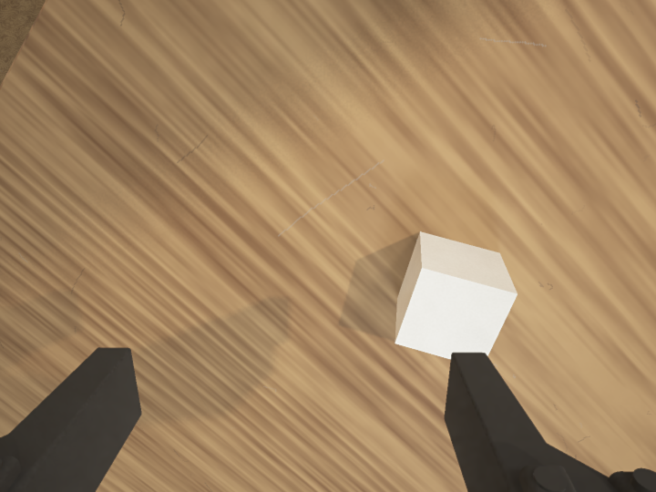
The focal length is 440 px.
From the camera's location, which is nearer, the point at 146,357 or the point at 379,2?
the point at 379,2

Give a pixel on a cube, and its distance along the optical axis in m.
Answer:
[453,298], 0.156 m

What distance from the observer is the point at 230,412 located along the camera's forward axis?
0.245 meters

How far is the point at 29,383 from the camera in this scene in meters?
0.263

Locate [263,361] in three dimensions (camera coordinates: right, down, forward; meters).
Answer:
(-0.033, 0.059, 0.226)

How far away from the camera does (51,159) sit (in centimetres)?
19.9

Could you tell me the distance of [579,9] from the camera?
0.144m

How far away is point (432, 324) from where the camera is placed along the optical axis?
6.39 inches

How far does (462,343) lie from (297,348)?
0.285ft

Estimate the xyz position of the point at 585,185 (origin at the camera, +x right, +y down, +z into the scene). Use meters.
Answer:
(0.096, -0.023, 0.166)

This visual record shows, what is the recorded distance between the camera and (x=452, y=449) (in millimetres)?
229

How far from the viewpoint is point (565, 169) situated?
165 mm

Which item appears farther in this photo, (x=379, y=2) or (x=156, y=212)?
(x=156, y=212)

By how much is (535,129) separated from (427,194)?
0.044 metres

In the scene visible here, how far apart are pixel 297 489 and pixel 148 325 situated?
0.131 m

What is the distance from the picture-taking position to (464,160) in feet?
0.556

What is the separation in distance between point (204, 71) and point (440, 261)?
0.116 m

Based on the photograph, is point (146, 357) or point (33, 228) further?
point (146, 357)
